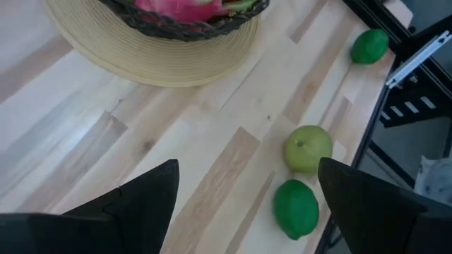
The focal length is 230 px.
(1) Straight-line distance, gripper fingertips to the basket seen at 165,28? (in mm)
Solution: 245 mm
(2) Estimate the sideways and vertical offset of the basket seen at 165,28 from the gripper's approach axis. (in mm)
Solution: 90 mm to the left, then 77 mm up
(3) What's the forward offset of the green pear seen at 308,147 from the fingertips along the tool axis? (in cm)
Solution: 23.0 cm
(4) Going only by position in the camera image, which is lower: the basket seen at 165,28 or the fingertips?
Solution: the fingertips
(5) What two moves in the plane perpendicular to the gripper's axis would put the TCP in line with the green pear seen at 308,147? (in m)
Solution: 0.114 m to the right, then 0.094 m down
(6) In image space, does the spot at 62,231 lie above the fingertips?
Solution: no
